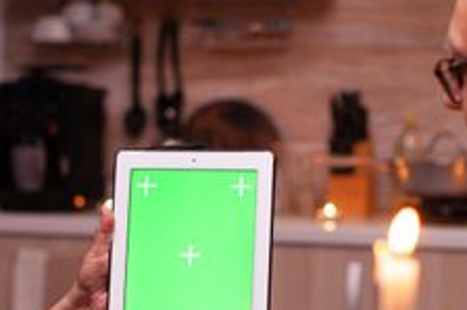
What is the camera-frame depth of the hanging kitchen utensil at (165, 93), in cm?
483.2
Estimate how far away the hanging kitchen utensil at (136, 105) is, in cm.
485.5
